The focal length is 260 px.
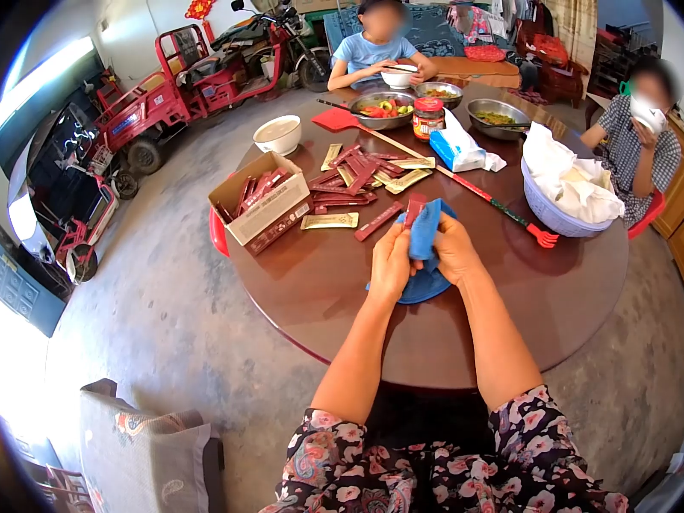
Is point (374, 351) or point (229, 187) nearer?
point (374, 351)

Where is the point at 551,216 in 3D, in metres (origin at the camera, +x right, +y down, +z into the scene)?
(0.375, -0.075, 0.354)

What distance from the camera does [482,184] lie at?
1.758 ft

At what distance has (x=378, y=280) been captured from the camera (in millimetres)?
343

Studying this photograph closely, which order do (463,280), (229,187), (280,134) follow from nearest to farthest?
(463,280) → (229,187) → (280,134)

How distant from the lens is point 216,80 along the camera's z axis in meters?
1.75

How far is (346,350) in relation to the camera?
12.85 inches

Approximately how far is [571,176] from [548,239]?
131 millimetres

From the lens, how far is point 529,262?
1.549 ft

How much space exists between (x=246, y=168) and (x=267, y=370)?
80.3cm

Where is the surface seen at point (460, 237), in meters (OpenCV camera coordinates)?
(0.163, -0.027, 0.334)

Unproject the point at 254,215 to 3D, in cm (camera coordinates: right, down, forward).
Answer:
(-15.5, -7.2, 44.1)

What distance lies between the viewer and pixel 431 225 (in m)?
0.33

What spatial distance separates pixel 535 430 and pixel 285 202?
0.53 meters

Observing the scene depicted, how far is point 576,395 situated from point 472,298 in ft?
2.87

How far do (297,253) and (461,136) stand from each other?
1.474 ft

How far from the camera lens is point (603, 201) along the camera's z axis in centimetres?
28.3

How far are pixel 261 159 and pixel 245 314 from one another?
2.723 ft

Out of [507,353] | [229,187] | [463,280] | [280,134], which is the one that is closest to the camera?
[507,353]

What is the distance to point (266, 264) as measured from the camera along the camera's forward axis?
21.19 inches

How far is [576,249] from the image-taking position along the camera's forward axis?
405 millimetres
